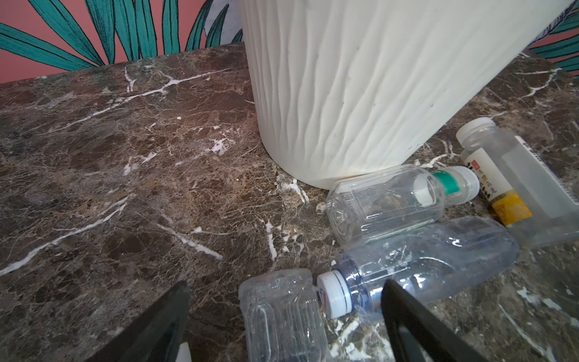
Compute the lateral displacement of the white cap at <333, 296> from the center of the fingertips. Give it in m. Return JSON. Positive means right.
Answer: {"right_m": 0.041}
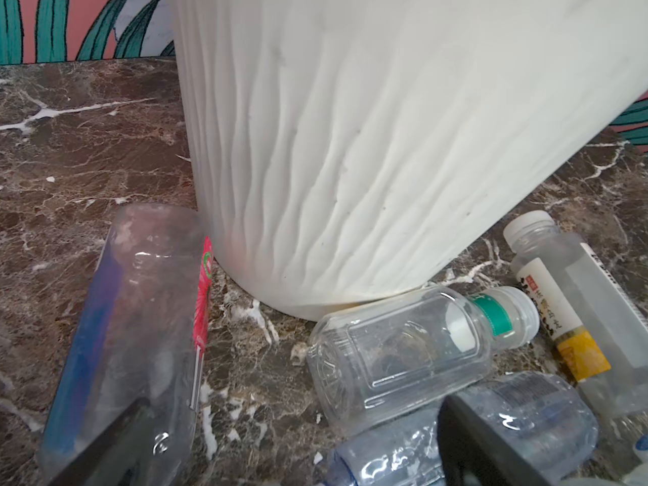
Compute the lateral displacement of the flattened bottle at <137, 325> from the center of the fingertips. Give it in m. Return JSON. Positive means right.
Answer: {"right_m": -0.078}
